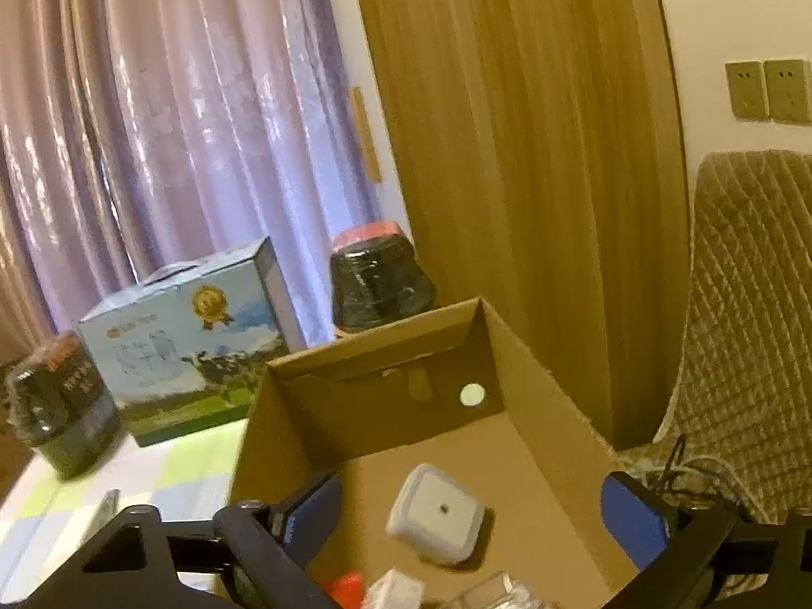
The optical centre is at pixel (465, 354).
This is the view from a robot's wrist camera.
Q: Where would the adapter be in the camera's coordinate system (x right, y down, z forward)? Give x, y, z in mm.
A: (-25, 114, 354)
